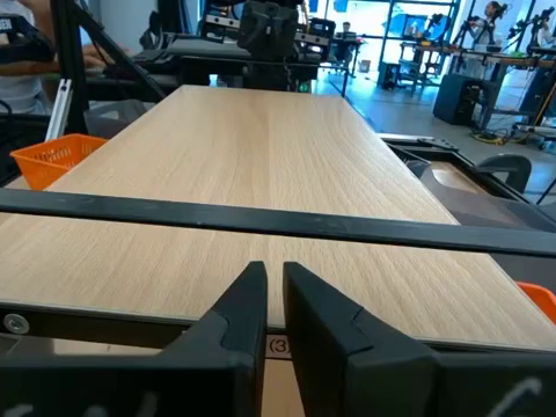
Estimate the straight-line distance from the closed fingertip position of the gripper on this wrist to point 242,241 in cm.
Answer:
4.5

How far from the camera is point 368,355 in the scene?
0.061 metres

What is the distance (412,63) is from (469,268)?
5390mm

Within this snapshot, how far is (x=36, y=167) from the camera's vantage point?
456mm

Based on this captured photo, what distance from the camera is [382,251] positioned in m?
0.155

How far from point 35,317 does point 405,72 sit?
5515 mm

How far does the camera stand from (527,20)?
4343 mm

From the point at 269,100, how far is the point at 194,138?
0.609ft

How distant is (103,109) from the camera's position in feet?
2.378

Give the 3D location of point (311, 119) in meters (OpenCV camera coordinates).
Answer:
(0.030, -0.083, 0.362)

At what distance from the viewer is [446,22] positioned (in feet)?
14.939

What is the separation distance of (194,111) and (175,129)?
0.068 meters

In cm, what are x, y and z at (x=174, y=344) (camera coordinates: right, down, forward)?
(-1.6, 2.2, 5.9)

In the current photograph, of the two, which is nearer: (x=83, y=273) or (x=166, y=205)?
(x=166, y=205)

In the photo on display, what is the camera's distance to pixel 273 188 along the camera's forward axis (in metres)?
0.206

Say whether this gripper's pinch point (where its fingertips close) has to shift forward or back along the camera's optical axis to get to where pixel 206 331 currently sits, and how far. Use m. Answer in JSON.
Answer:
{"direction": "back", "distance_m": 0.045}

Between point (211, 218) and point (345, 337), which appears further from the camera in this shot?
point (211, 218)

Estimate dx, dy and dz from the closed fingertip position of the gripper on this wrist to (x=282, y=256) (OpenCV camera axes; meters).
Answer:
(0.001, -0.001, 0.036)

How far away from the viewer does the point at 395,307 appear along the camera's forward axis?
0.414 ft

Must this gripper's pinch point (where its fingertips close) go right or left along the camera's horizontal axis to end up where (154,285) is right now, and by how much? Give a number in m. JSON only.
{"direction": "left", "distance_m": 0.041}

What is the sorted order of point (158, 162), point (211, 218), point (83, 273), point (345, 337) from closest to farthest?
point (345, 337)
point (211, 218)
point (83, 273)
point (158, 162)

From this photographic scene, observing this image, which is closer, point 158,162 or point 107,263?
point 107,263

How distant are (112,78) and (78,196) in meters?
0.750

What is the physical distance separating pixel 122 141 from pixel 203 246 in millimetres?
154

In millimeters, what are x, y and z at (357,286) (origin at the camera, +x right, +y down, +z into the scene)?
(27, 27, 134)

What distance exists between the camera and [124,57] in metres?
0.678

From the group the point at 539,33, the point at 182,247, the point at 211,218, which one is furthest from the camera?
the point at 539,33
